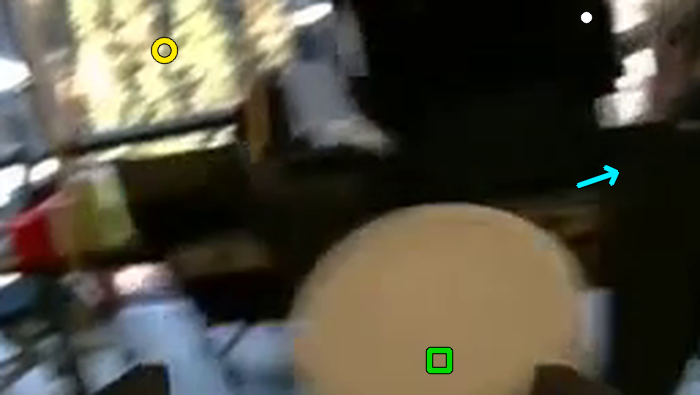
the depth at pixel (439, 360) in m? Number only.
0.127

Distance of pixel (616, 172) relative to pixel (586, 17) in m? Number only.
0.032

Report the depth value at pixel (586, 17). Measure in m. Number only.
0.181

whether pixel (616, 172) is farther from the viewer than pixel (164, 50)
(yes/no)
No.

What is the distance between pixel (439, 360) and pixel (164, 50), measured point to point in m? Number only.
3.420

